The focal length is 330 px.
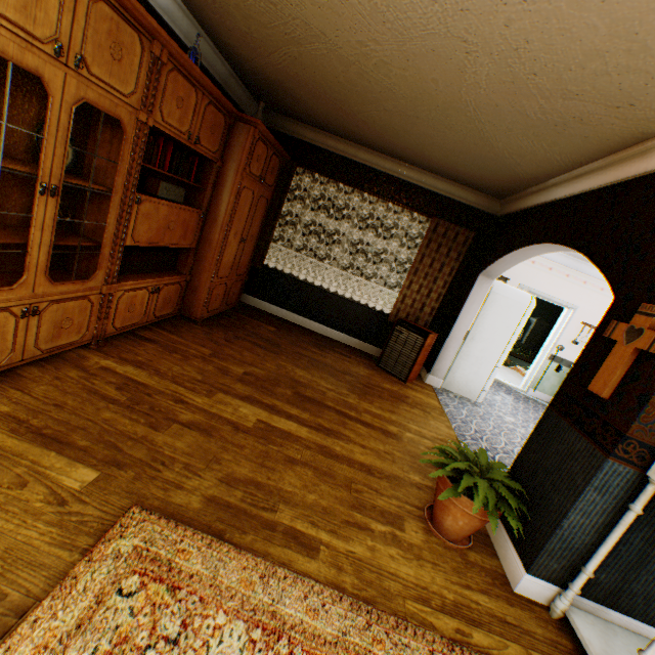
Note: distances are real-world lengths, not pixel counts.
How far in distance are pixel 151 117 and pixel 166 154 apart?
504 mm

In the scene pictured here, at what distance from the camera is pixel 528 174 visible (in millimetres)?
3875

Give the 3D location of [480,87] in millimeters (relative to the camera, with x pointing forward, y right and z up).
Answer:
(2631, 1229, 1928)

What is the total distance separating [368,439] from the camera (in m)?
3.29

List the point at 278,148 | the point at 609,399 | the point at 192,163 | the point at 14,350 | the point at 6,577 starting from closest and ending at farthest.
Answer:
the point at 6,577, the point at 609,399, the point at 14,350, the point at 192,163, the point at 278,148

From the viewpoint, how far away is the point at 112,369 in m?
2.79

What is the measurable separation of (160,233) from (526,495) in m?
3.93

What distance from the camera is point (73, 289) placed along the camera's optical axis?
2.54 meters

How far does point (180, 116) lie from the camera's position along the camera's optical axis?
2.92m

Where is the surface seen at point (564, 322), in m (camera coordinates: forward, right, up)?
(7.52, 5.44, 0.11)

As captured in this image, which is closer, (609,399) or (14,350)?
(609,399)

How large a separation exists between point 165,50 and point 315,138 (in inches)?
130

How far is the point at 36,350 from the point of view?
243 centimetres

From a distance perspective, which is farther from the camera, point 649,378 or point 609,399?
point 609,399

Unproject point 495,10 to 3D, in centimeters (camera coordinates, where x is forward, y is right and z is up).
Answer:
(189, 97, 183)

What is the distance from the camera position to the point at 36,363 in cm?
252

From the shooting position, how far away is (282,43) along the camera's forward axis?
3150 millimetres

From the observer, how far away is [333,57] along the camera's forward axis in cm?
305

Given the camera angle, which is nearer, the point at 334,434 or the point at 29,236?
the point at 29,236

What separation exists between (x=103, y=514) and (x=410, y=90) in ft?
13.0

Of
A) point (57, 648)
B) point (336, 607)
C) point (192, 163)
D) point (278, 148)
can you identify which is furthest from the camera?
point (278, 148)

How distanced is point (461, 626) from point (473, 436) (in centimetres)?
280

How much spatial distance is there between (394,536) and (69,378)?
8.73ft
